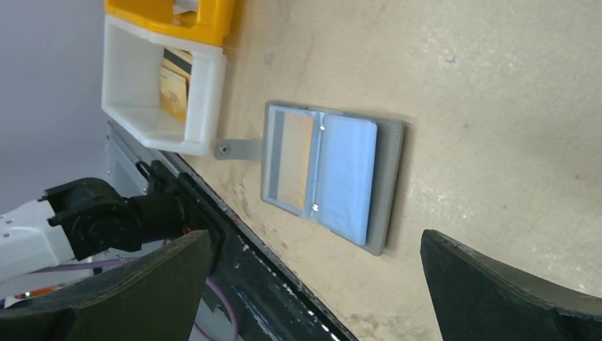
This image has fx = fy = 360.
does the spot at <150, 308> sit closer to the lens than the spot at <449, 119> does
Reply YES or NO. -> YES
what is distance of the spot at <394, 332> to the camera -> approximately 0.286 metres
In terms of distance from the camera, does the spot at <51, 67> exceed the spot at <523, 155>? Reply YES or NO. -> YES
